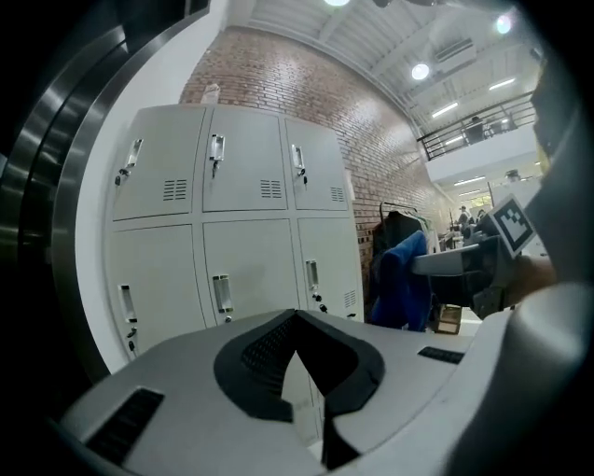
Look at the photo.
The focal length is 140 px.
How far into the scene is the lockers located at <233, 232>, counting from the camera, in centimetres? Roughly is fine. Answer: It's 38 centimetres away.
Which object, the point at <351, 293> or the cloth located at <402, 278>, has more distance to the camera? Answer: The point at <351, 293> is the more distant one.
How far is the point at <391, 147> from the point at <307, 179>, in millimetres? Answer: Just about 2482 millimetres.
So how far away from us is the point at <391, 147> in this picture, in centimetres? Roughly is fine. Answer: 186 centimetres.
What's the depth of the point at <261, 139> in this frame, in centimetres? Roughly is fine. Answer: Its depth is about 44 centimetres.
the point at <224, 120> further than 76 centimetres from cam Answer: no
